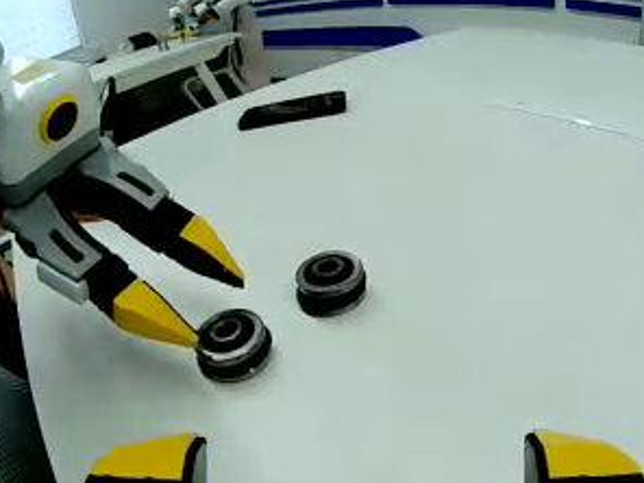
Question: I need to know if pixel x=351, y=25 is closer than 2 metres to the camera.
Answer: no

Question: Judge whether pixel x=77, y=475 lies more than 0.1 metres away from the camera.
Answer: yes

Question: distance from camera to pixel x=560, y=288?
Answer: 0.248 metres

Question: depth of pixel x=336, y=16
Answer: 2.939 metres

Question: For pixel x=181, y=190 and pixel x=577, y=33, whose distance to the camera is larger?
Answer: pixel x=577, y=33

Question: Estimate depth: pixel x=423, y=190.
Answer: 0.384 metres

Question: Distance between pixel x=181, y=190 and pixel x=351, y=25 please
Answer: 2.800 metres

